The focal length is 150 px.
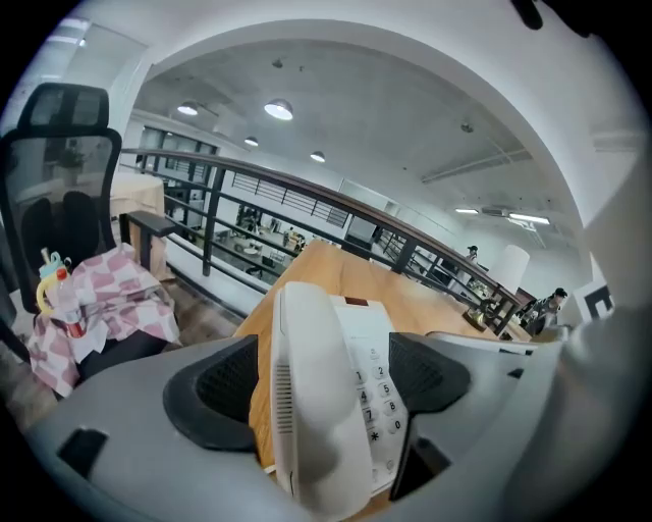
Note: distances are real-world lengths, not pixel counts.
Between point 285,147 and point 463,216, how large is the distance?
8.060 meters

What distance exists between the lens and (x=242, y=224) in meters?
7.658

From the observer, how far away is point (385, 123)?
3.062 meters

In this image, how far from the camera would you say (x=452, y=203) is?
518.1 centimetres

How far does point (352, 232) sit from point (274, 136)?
5.444 meters

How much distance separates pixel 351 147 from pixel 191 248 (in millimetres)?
5880

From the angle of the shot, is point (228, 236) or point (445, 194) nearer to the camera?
point (445, 194)

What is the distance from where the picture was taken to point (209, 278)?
102.9 centimetres

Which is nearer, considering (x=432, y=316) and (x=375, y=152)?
(x=432, y=316)

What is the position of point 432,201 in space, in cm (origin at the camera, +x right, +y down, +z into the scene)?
(434.9, -239.7, 534.5)

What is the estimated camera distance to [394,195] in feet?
18.393

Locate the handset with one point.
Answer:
[316,399]

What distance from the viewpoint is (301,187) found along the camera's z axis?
30.00 inches

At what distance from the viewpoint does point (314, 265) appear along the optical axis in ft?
1.424

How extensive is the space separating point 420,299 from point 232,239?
7589mm

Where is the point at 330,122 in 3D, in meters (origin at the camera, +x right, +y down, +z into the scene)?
(0.137, -4.346, 3.918)

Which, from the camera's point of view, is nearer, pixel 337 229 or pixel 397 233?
pixel 397 233

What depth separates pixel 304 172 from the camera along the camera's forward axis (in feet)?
19.217
